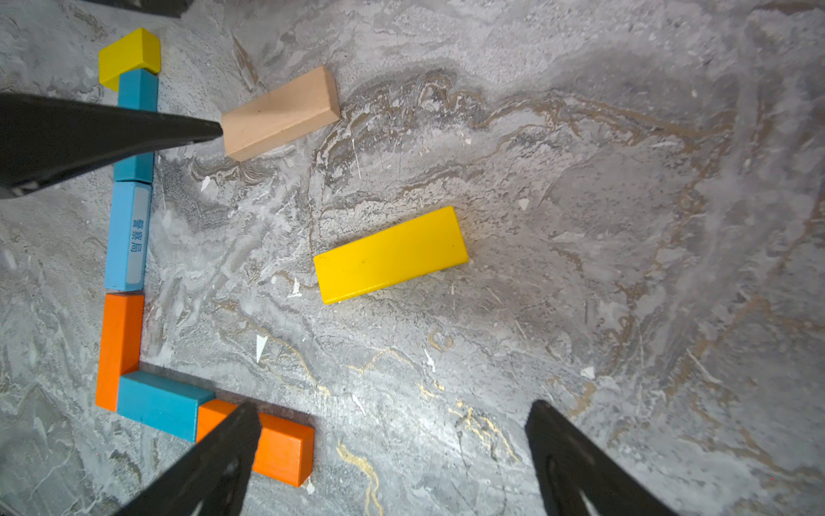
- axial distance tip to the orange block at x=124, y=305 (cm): 13.3
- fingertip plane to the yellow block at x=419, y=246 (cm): 8.4
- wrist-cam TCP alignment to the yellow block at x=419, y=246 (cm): 1.2 right, 2.0 up
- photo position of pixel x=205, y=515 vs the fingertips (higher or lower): lower
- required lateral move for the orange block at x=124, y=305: left
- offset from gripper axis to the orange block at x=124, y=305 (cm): 22.9 left, 5.6 down
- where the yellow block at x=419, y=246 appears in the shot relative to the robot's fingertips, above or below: above
